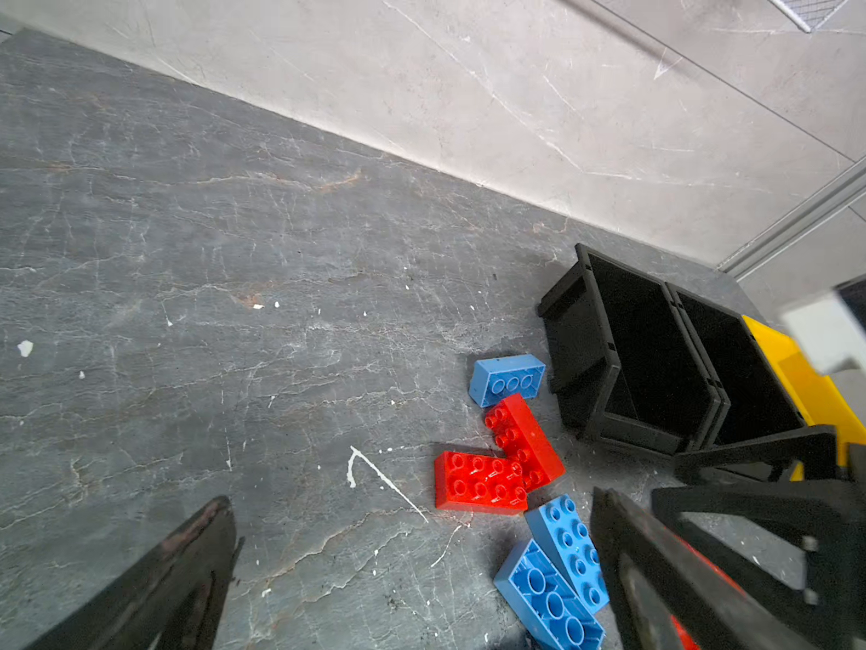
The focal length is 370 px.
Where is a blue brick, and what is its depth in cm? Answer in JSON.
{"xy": [557, 620], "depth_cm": 22.7}
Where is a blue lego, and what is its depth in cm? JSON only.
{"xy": [560, 533], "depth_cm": 26.0}
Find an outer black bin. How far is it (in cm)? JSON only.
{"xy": [634, 385], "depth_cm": 40.1}
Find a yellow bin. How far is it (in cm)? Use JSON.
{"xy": [820, 403], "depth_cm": 43.7}
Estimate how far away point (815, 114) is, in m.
0.55
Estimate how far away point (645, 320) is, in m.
0.41
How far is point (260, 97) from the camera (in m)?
0.46
